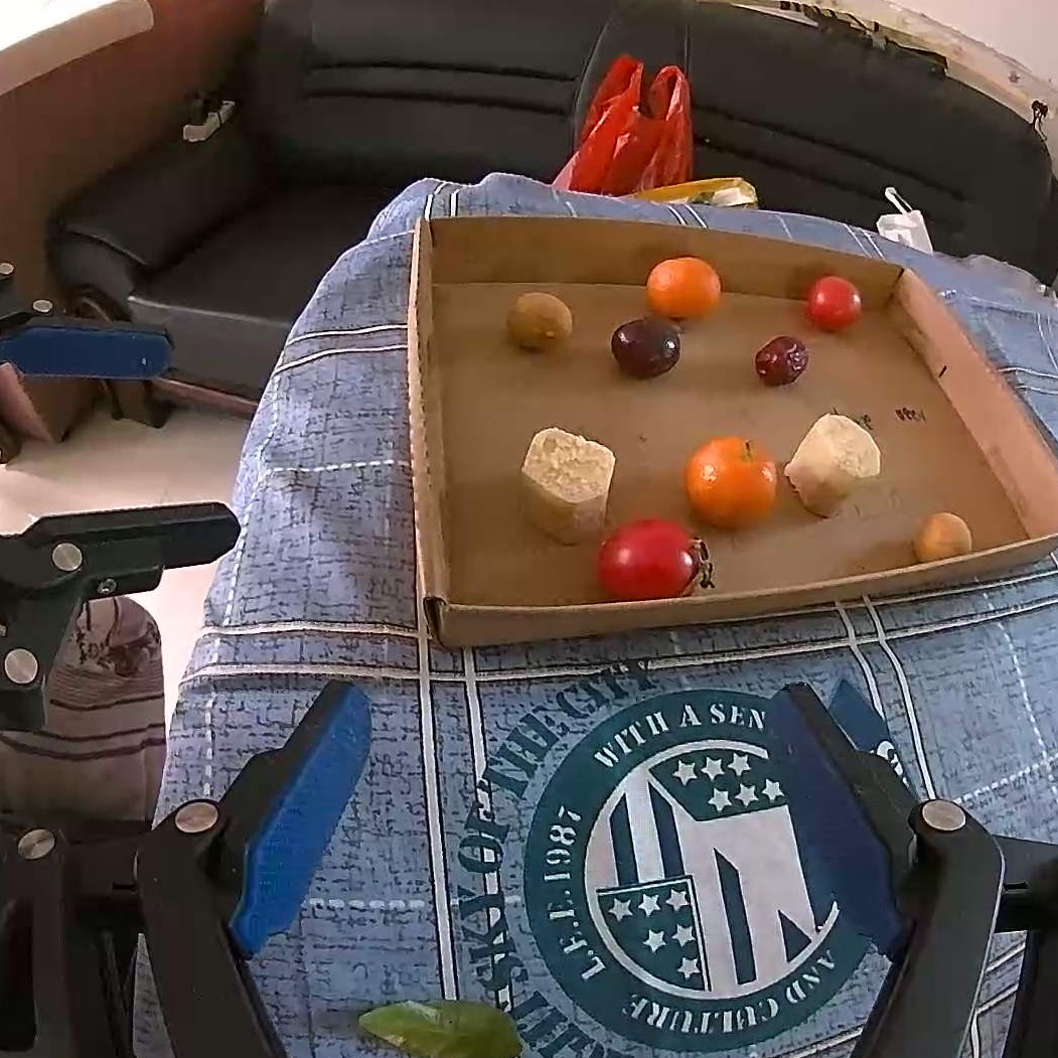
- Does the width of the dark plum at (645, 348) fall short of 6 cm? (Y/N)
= Y
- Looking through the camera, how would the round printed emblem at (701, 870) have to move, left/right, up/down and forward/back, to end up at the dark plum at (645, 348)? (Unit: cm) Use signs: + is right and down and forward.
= [-0.6, -17.9, 9.6]
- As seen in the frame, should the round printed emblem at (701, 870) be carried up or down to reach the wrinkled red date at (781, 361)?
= up
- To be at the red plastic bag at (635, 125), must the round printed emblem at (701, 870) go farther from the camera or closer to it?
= farther
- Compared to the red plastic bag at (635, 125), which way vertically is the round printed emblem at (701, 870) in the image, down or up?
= down
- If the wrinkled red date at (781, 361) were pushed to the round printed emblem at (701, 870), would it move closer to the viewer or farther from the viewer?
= closer
